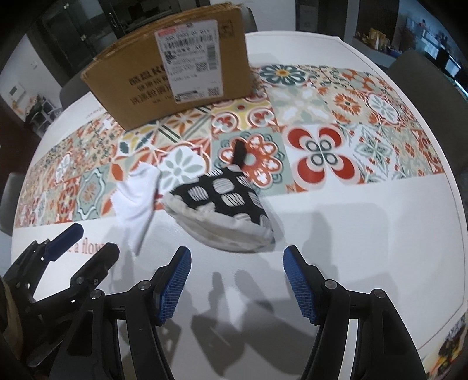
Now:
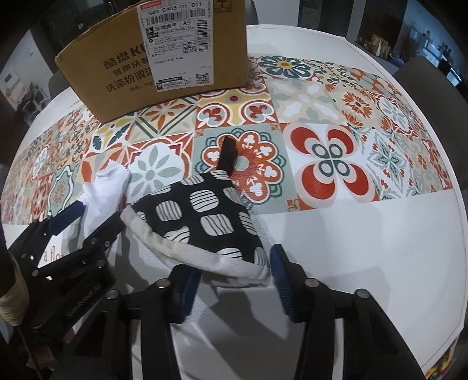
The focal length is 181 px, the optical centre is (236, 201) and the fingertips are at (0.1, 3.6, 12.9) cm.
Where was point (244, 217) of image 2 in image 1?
[253, 196]
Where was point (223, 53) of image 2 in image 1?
[230, 70]
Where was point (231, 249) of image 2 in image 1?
[243, 214]
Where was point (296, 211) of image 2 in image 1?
[293, 193]
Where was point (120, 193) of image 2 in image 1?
[153, 187]
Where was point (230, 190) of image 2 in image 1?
[241, 178]
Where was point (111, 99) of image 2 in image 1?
[136, 111]
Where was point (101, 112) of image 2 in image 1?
[126, 122]
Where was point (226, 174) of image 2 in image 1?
[238, 168]
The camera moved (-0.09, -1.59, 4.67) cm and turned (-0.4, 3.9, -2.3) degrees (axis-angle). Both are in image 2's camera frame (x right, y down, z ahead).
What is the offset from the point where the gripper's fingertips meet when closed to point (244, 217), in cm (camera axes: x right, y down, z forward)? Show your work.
Same point in image 1: (253, 196)
Lens distortion: small
Corrected for the turn = (253, 196) rotated by (0.4, -3.9, 2.3) degrees = (241, 195)
Shift in y = 195 - 217 = -22 px
Pixels from centre = 195 - 201 = -6 px
Depth = (focal length * move down - pixels from centre * move ahead) / shift = (181 * (-1.59) - (-6) * 4.67) / (-22) = (-287.79 - (-28.02)) / (-22) = -259.77 / (-22) = 11.8 cm
Right of the camera = (x - centre x) * depth / focal length = (244 - 236) * 11.8 / 181 = 0.5 cm
Down from the camera = (y - centre y) * depth / focal length = (217 - 201) * 11.8 / 181 = 1.0 cm
From the fingertips = (right, down, depth) - fingertips = (0.5, 1.0, 11.8) - (0.1, 3.6, 12.9) = (0.4, -2.6, -1.1) cm
Between the fingers? no
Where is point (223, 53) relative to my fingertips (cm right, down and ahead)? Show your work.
Same point in image 1: (230, 70)
Lens distortion: too large to triangulate
Estimated depth: about 14.9 cm
Right of the camera: about -1.4 cm
Down from the camera: about -16.4 cm
From the fingertips = (right, down, depth) - fingertips = (-1.4, -16.4, 14.9) - (0.1, 3.6, 12.9) = (-1.5, -20.0, 2.0) cm
Between the fingers? no
